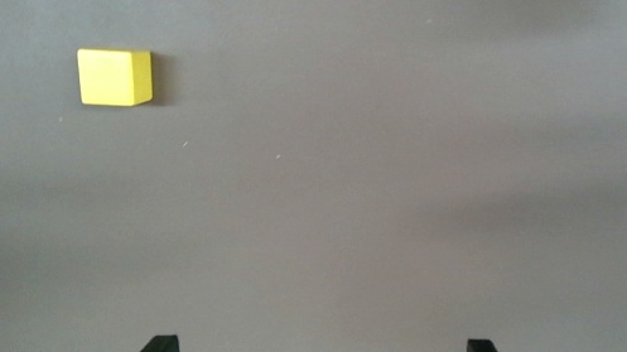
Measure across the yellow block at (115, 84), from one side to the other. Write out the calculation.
Real size ~ 5.2 cm
Opposite edges: (115, 49), (115, 106)
Apparent size = 106 - 49 = 57 px
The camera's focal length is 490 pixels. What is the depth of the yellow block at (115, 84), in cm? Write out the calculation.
Depth = focal length * real size / apparent size = 490 * 5.2 / 57 = 44.7 cm
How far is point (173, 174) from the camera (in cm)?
52.7
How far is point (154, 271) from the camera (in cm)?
55.7
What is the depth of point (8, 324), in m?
0.570
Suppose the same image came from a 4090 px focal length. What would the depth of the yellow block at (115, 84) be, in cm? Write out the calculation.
Depth = focal length * real size / apparent size = 4090 * 5.2 / 57 = 373.1 cm
